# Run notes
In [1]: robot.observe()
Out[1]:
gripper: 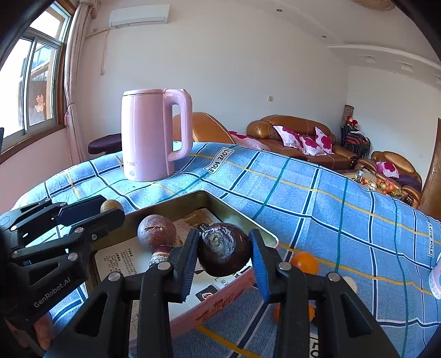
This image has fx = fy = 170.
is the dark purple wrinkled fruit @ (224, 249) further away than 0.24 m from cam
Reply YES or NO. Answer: NO
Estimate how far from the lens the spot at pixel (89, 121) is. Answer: 1.57 m
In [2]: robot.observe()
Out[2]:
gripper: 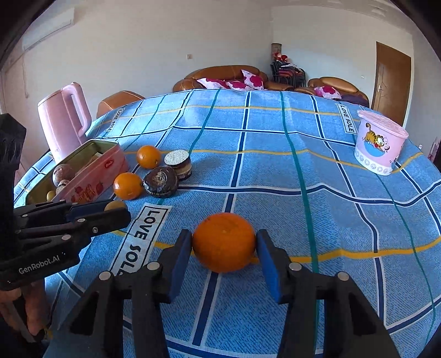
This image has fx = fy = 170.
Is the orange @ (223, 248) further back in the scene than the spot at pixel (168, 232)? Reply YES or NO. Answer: NO
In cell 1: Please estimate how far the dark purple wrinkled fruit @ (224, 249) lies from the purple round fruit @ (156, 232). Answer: 0.11 m
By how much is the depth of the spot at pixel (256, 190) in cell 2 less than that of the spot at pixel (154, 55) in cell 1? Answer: 1.34 m
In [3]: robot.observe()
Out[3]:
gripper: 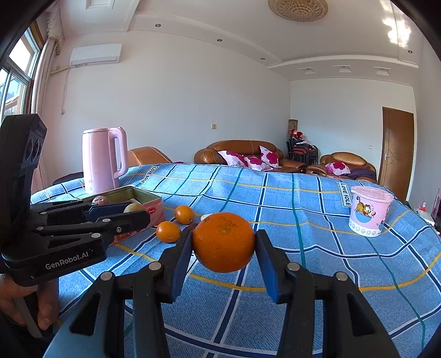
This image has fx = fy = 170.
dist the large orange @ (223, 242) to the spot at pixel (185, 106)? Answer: 2.80 m
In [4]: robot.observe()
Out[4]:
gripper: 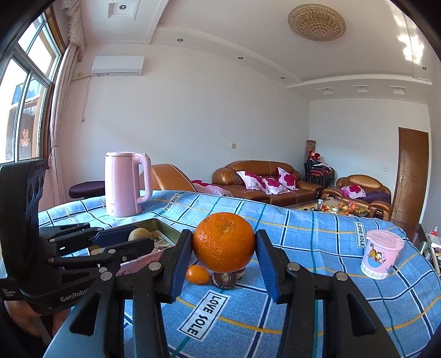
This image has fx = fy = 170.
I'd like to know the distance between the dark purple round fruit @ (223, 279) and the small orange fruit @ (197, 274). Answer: 0.04 m
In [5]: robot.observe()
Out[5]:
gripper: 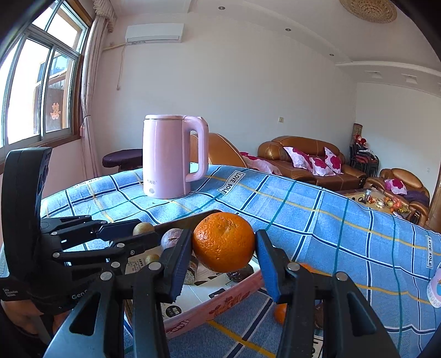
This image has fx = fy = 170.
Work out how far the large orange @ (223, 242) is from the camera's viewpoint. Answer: 0.10 m
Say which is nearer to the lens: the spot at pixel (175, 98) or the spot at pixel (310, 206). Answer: the spot at pixel (310, 206)
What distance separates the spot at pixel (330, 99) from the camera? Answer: 2.66 m
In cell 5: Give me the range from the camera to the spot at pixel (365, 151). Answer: 2.60 m
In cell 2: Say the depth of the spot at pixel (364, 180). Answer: 0.18 m
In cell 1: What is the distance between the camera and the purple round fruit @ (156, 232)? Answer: 0.18 m
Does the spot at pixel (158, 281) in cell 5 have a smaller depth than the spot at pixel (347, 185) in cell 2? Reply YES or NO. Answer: YES
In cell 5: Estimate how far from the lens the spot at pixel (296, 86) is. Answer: 2.39 m
